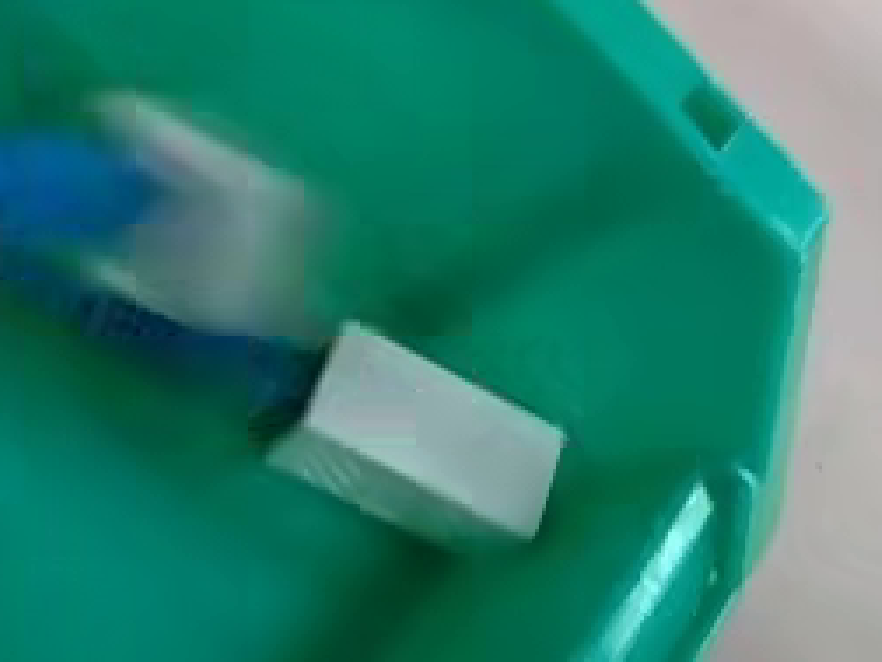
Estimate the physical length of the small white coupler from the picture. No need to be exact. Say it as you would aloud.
four centimetres

